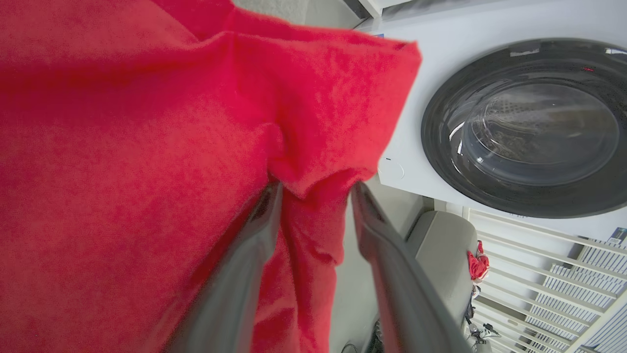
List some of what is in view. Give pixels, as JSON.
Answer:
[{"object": "red garment", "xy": [123, 172]}, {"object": "washing machine", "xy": [524, 128]}]

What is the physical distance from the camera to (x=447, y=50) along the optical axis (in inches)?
16.50
